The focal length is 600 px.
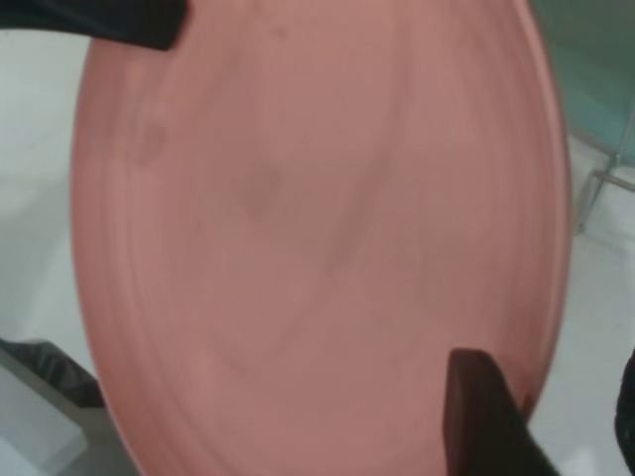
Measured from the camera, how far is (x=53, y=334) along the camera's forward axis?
1.500 feet

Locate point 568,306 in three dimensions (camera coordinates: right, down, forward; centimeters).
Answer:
(12.3, 3.1, 29.4)

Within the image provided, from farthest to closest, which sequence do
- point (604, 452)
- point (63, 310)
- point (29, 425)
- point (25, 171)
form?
1. point (29, 425)
2. point (25, 171)
3. point (63, 310)
4. point (604, 452)

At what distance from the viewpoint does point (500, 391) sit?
0.342 feet

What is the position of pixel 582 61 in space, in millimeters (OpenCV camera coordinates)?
(108, -73, 244)

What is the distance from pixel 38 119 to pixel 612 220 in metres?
0.45

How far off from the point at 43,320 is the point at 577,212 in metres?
0.38

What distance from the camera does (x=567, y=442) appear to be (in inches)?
11.05

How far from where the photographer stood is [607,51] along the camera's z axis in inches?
9.08

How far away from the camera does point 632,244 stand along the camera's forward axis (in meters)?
0.29

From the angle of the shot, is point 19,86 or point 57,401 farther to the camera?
point 57,401

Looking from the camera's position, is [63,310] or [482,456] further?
[63,310]

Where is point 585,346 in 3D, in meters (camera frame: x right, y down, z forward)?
(0.128, 0.049, 0.286)

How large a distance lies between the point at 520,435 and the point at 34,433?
3.579 ft

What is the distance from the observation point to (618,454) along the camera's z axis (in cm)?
27.0

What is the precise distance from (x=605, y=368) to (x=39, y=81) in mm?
490

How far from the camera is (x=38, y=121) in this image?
0.52 meters

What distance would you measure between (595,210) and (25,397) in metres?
1.08

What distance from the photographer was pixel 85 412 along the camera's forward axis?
112.3 centimetres

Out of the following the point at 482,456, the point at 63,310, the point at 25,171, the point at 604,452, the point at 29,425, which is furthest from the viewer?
the point at 29,425

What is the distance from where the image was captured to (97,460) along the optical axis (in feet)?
3.53

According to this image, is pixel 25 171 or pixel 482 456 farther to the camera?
pixel 25 171

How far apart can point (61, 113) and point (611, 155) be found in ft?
1.37
